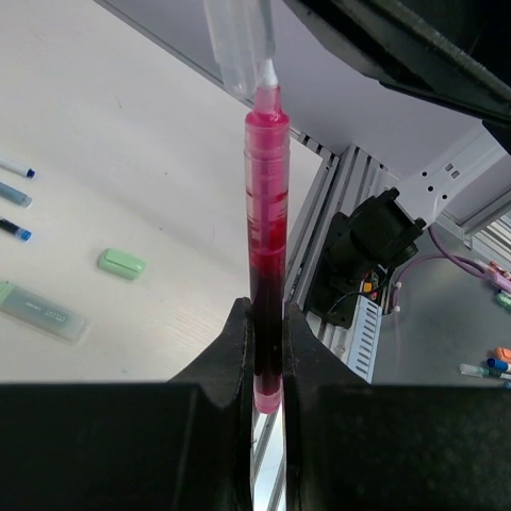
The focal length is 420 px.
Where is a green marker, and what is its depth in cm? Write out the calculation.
Location: (20, 303)
Edge pixels: (22, 319), (34, 294)
Apparent span = √((34 - 22)² + (319 - 294)²) = 28 px
True span ≈ 2.4 cm
Distance from the camera = focal length × true span / apparent span = 420 × 2.4 / 28 = 36.0 cm
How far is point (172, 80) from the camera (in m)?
0.65
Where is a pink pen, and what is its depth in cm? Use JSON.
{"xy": [267, 122], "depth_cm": 8.2}
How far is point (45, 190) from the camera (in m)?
0.45
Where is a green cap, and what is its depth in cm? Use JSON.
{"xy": [115, 261], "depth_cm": 42.9}
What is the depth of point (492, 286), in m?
0.79
